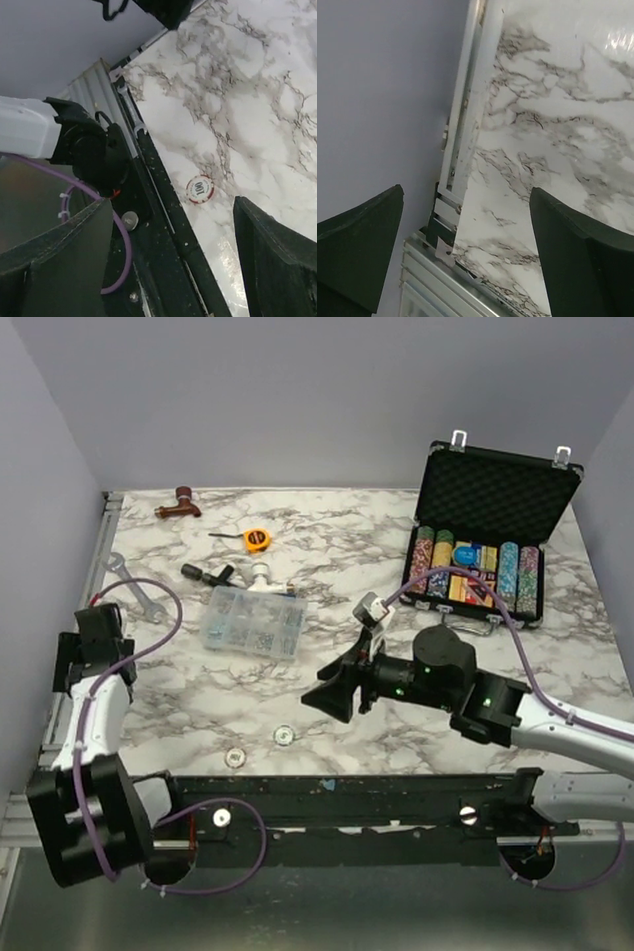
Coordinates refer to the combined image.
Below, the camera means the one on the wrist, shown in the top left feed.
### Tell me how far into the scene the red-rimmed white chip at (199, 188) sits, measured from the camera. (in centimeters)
about 42.3 centimeters

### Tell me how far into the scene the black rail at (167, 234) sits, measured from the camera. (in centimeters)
about 42.0 centimeters

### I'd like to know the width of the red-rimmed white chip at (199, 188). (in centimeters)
about 3.7 centimeters

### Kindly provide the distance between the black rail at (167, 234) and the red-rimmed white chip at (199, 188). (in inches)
about 2.9 inches

